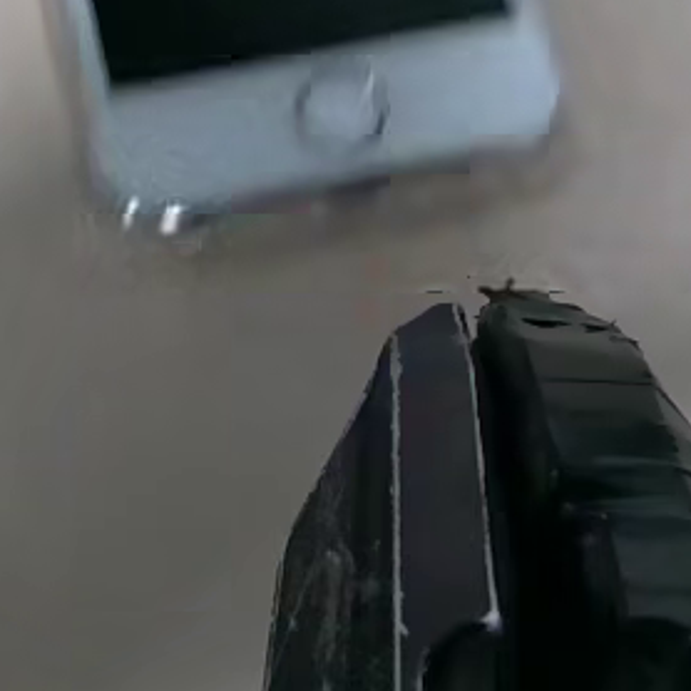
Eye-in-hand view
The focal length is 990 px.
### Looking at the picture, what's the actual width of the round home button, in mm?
11 millimeters

